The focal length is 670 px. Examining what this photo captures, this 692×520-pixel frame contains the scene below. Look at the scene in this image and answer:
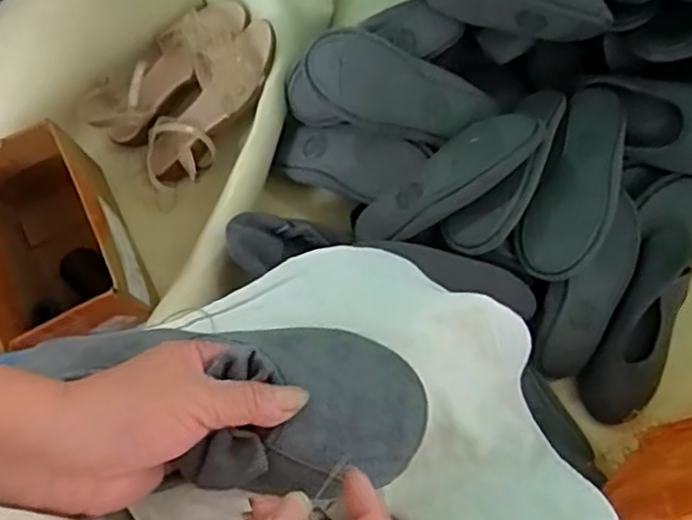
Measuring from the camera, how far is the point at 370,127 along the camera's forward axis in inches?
32.73

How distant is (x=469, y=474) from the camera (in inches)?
19.03

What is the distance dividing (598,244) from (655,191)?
143 mm

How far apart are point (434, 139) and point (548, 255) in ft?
0.62

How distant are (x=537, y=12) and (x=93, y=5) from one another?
529mm

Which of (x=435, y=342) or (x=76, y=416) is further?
(x=435, y=342)

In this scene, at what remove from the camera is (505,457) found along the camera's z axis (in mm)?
496

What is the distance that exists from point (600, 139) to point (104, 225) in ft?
1.90

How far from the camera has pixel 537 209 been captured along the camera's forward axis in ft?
2.54

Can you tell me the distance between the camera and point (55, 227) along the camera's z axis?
0.89 meters

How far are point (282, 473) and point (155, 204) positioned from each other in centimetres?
63.7

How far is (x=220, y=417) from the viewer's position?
12.86 inches

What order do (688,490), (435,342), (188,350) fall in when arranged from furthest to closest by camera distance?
1. (688,490)
2. (435,342)
3. (188,350)

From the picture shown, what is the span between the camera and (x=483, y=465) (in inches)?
19.29

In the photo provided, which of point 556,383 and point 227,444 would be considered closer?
point 227,444

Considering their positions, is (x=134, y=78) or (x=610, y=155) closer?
(x=610, y=155)

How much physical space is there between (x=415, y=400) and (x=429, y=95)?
0.50 metres

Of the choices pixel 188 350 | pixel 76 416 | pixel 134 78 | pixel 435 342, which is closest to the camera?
pixel 76 416

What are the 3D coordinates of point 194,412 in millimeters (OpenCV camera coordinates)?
(-72, 72, 317)

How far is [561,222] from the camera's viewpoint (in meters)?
0.76

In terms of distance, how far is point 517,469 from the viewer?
491 mm

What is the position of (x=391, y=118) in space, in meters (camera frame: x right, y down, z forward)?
(0.054, -0.165, 0.783)

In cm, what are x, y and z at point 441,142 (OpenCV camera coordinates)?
(11.4, -13.9, 79.3)
